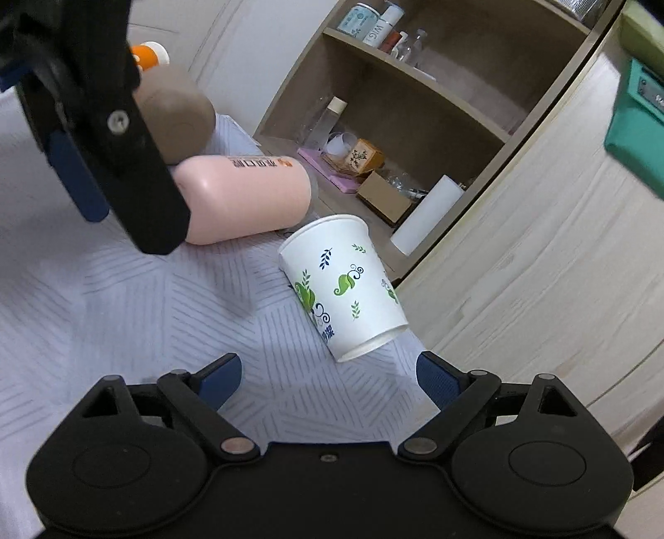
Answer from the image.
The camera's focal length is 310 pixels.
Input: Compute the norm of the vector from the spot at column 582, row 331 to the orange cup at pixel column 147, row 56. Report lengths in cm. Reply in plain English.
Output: In the real scene, the spot at column 582, row 331 and the orange cup at pixel column 147, row 56 are separated by 70.5 cm, point to point.
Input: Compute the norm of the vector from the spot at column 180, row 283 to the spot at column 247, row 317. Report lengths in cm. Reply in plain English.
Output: In the real scene, the spot at column 180, row 283 and the spot at column 247, row 317 are separated by 4.8 cm, point to point.
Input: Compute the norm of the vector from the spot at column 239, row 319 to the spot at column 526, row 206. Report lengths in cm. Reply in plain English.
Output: In the real scene, the spot at column 239, row 319 and the spot at column 526, row 206 are separated by 40.3 cm, point to point.
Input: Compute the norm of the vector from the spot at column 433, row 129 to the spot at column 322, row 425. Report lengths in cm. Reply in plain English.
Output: In the real scene, the spot at column 433, row 129 and the spot at column 322, row 425 are separated by 77.8 cm, point to point.
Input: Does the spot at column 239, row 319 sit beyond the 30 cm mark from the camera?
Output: nope
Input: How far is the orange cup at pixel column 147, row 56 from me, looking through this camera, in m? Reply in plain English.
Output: The range from the camera to the orange cup at pixel column 147, row 56 is 0.249 m.
